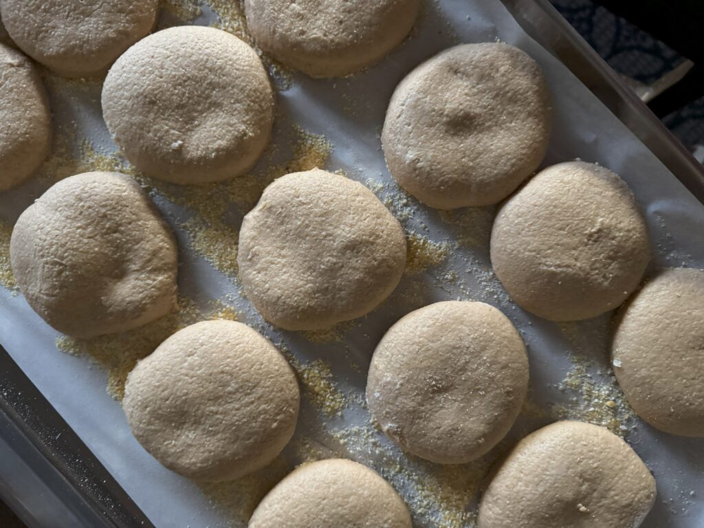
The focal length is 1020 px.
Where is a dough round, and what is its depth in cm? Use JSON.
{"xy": [212, 401], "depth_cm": 51.6}
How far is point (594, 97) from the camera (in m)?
0.51
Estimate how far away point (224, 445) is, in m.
0.52
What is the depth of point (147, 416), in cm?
52.1
